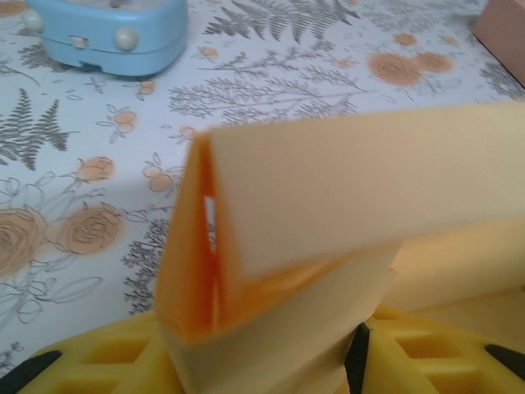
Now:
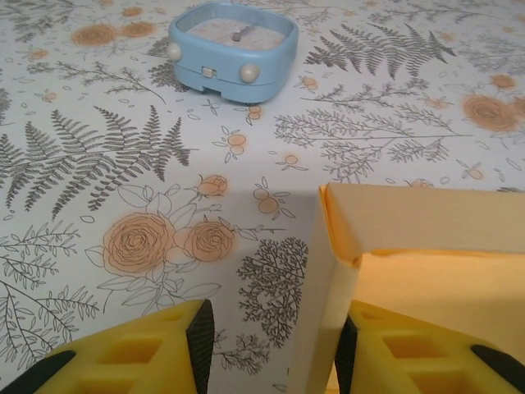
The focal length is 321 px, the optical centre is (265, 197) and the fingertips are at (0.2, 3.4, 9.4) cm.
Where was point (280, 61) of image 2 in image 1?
[163, 25]
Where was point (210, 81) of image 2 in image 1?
[84, 53]
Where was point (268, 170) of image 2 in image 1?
[161, 145]
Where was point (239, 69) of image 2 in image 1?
[113, 34]
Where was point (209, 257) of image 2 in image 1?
[89, 248]
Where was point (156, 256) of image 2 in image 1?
[20, 256]
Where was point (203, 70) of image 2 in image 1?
[72, 40]
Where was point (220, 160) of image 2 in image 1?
[104, 141]
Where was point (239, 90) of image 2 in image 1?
[119, 61]
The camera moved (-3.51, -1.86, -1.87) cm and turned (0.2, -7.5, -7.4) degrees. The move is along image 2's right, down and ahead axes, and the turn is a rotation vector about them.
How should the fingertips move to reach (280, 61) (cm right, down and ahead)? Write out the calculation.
In image 1: (163, 25)
Lens distortion: small
Without the rotation = (163, 25) rotated by (-0.2, 7.5, 7.4) degrees = (230, 22)
Parallax in x = 230 - 280 = -50 px
Pixels from centre = 230 - 265 = -35 px
Depth = (focal length * move right - pixels from centre * move ahead) / parallax = (321 * (-3.51) - (-35) * (-1.87)) / (-50) = (-1126.71 - 65.45) / (-50) = -1192.16 / (-50) = 23.8 cm
Right of the camera = (x - centre x) * depth / focal length = (280 - 265) * 23.8 / 321 = 1.1 cm
Down from the camera = (y - centre y) * depth / focal length = (61 - 197) * 23.8 / 321 = -10.1 cm
Offset = (right, down, depth) - fingertips = (1.1, -10.1, 23.8) - (0.2, 3.4, 9.4) = (0.9, -13.5, 14.4) cm
Is that point where the fingertips would close? no
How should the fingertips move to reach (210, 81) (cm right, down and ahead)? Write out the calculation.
In image 1: (84, 53)
Lens distortion: small
Without the rotation = (84, 53) rotated by (-0.2, 7.5, 7.4) degrees = (154, 44)
Parallax in x = 154 - 210 = -56 px
Pixels from centre = 154 - 265 = -111 px
Depth = (focal length * move right - pixels from centre * move ahead) / parallax = (321 * (-3.51) - (-111) * (-1.87)) / (-56) = (-1126.71 - 207.57) / (-56) = -1334.28 / (-56) = 23.8 cm
Right of the camera = (x - centre x) * depth / focal length = (210 - 265) * 23.8 / 321 = -4.1 cm
Down from the camera = (y - centre y) * depth / focal length = (81 - 197) * 23.8 / 321 = -8.6 cm
Offset = (right, down, depth) - fingertips = (-4.1, -8.6, 23.8) - (0.2, 3.4, 9.4) = (-4.3, -12.0, 14.4) cm
Is that point where the fingertips would close? no
